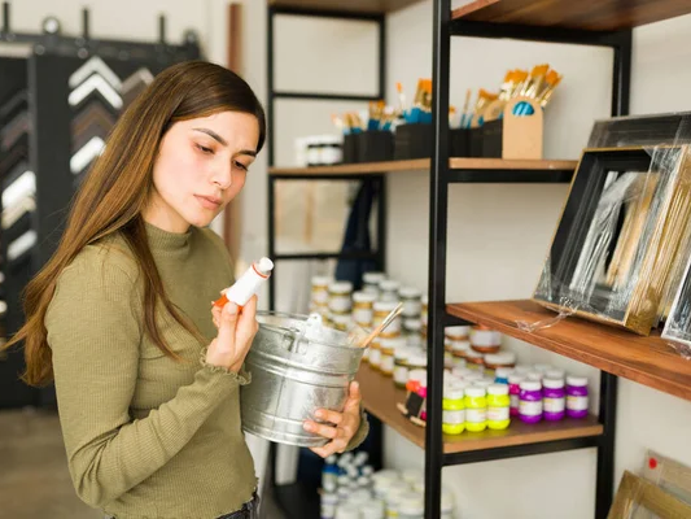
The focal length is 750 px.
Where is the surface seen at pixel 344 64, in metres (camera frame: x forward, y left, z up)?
(3.14, 0.01, 0.82)

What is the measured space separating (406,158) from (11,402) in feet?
11.4

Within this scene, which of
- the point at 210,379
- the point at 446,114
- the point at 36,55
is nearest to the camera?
the point at 210,379

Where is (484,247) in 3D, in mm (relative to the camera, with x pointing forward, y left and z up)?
(2151, -399, 35)

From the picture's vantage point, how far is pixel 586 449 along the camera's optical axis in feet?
5.93

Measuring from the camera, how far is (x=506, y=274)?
2056 mm

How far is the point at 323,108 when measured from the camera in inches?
141

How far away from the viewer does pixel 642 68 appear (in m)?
1.59

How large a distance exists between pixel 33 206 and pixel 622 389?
3.67 m

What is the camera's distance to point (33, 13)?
14.4 ft

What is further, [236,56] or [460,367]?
[236,56]

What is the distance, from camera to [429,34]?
244cm

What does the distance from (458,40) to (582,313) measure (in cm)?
120

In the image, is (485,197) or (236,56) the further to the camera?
(236,56)

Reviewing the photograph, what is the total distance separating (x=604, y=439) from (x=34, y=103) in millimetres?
3650

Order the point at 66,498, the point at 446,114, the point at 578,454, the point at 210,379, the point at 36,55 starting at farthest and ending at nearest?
the point at 36,55, the point at 66,498, the point at 578,454, the point at 446,114, the point at 210,379

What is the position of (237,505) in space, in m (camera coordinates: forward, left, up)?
(1.32, 0.19, -0.43)

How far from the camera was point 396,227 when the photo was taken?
9.04 feet

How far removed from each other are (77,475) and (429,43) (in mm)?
1822

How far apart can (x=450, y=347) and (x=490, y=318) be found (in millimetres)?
641

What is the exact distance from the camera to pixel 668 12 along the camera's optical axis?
142 centimetres

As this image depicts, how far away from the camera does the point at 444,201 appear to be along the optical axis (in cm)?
150

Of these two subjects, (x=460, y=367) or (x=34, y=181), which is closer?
(x=460, y=367)
